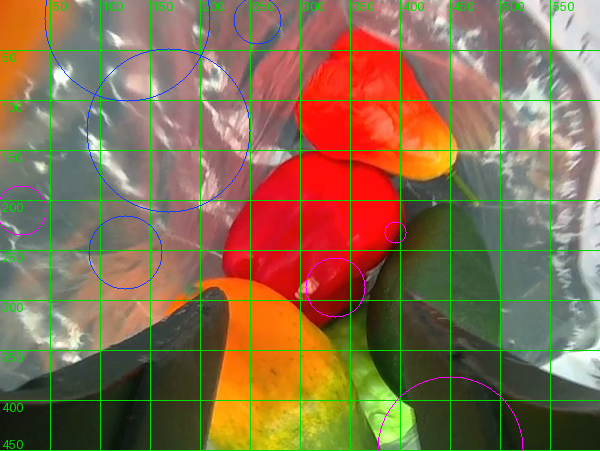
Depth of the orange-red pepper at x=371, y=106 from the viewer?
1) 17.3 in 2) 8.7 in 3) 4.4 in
2
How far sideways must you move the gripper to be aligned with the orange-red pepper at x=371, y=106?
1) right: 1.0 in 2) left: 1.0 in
1
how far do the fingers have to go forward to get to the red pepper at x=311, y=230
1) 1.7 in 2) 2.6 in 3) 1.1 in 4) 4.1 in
2
